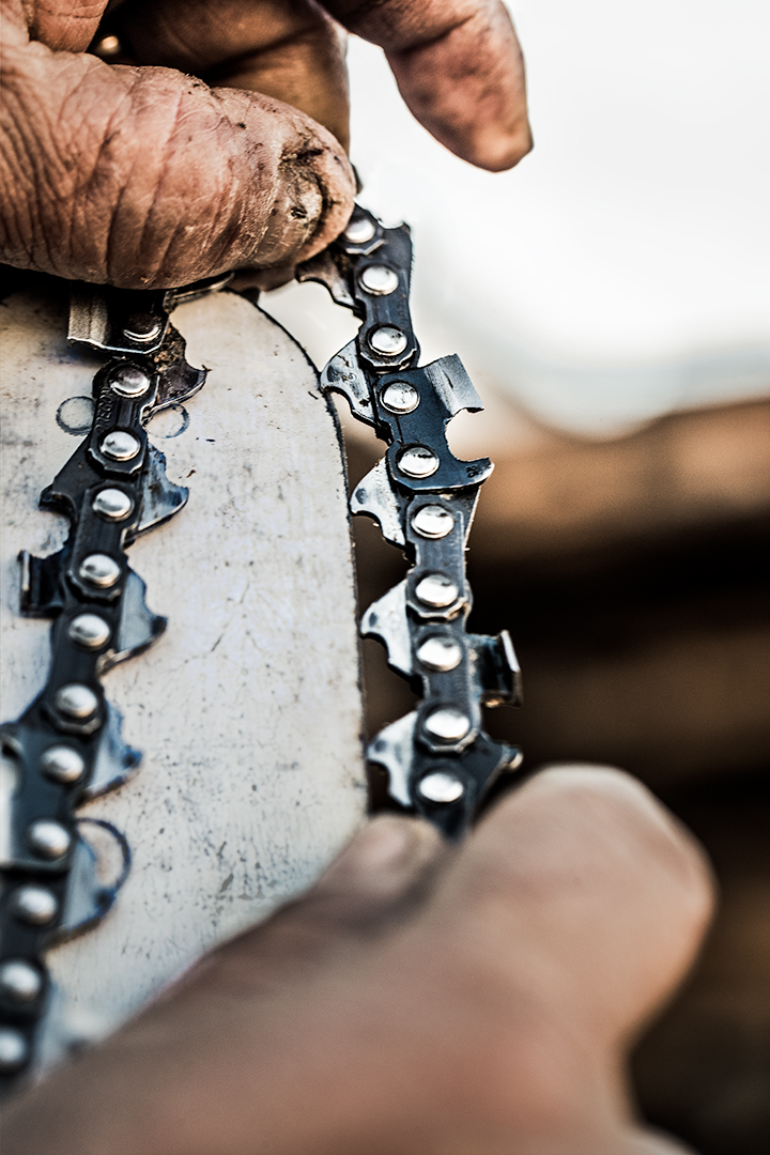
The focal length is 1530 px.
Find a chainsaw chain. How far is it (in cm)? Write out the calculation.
Location: (422, 530)
Opposite edges: (358, 206), (464, 826)
Size in the image = sqrt((464 - 358)^2 + (826 - 206)^2) = 629 px
Physical size: about 9.1 cm
Distance from the camera = focal length * physical size / size in the image = 1530 * 9.1 / 629 = 22.1 cm
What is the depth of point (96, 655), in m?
0.205
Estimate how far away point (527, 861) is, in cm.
17.2
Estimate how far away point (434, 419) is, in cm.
23.4
